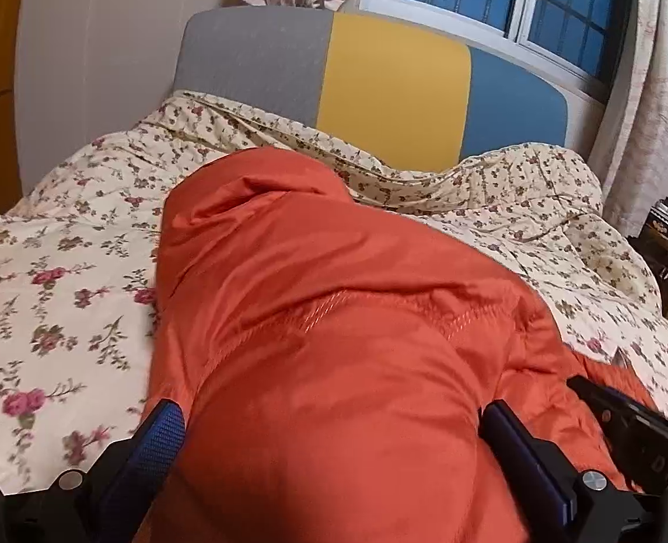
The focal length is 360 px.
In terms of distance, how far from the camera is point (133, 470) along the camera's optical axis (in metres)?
0.07

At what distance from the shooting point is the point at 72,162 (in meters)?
0.55

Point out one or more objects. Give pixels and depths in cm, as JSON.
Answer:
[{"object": "headboard", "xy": [393, 80], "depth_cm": 81.3}, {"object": "orange-red quilted jacket", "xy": [335, 383], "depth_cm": 9.4}]

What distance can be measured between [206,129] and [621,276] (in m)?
1.05

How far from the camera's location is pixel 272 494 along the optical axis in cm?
7.5

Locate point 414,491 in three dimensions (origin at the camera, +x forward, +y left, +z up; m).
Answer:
(0.074, -0.020, -0.053)

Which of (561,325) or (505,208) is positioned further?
(505,208)

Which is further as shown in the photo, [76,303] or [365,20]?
[365,20]

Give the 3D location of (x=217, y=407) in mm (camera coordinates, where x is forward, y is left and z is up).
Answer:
(98, 35, -40)

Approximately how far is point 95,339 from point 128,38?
129.3 cm

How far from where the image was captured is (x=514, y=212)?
0.90 meters

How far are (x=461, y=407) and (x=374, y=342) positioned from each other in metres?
0.03

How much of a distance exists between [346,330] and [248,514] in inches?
2.36

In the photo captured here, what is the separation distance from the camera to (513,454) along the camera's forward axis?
0.08 m

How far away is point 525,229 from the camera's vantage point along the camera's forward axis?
871 mm

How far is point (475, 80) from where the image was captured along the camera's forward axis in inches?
32.93

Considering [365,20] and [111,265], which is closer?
[111,265]

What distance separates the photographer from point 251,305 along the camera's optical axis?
119 mm
